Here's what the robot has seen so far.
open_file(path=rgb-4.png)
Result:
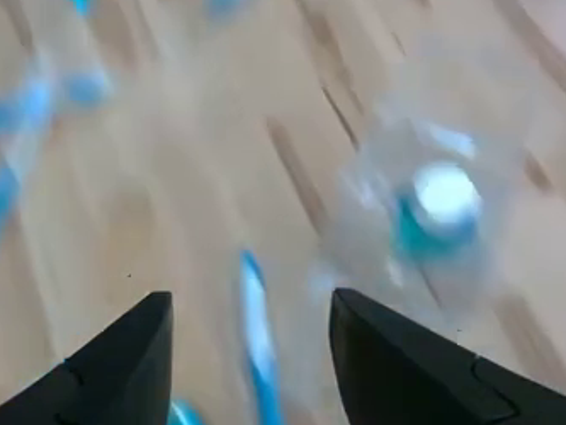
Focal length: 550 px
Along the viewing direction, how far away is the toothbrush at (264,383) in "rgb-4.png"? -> 31.6 centimeters
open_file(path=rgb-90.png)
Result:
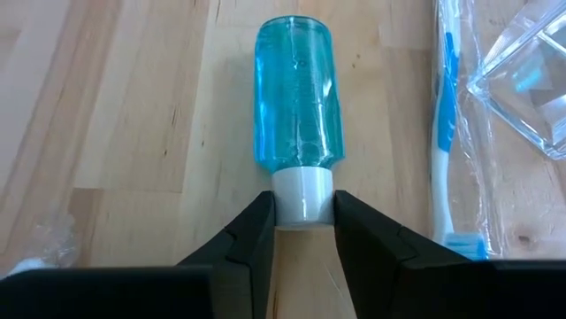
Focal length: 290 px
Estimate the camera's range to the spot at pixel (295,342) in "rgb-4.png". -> 32.2 centimeters
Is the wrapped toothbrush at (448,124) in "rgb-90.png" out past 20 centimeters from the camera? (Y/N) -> N
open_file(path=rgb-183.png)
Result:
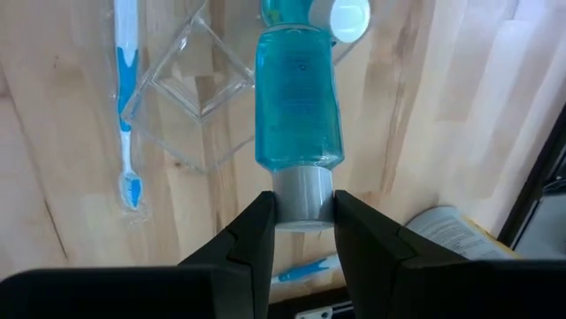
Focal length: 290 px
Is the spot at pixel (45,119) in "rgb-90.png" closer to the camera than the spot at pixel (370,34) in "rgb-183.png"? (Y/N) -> Y
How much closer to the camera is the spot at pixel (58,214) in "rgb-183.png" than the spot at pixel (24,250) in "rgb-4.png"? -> 12.0 centimeters
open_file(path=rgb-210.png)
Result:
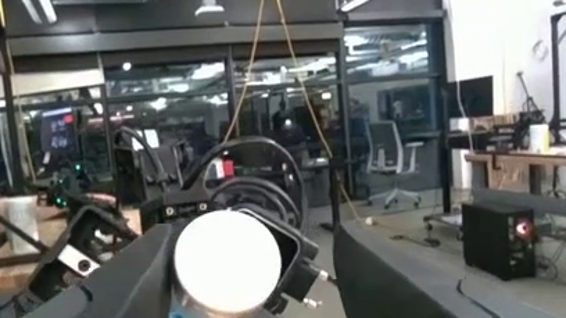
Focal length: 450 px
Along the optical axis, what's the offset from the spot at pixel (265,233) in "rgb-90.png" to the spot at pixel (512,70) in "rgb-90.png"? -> 7.1 centimeters
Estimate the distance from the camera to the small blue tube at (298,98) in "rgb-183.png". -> 10.9 centimeters
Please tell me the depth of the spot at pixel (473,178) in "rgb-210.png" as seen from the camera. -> 408.9 centimeters
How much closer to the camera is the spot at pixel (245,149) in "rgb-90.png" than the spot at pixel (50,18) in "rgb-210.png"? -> 399.3 centimeters
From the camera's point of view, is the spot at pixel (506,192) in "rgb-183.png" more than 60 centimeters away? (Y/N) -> N
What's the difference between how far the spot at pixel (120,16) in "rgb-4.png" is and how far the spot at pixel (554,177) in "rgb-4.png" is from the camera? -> 6.9 centimeters
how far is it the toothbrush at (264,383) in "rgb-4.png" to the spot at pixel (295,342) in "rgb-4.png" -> 2.9 centimeters
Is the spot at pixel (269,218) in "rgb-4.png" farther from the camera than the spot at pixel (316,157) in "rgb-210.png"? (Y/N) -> N
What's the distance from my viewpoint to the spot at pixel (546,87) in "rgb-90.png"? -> 14.4 centimeters
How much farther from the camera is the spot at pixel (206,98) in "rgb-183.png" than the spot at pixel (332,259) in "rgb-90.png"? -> 11.4 centimeters
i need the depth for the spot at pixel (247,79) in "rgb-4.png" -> 37.5 centimeters
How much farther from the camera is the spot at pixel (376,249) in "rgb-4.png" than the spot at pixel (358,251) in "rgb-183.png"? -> 25.3 centimeters
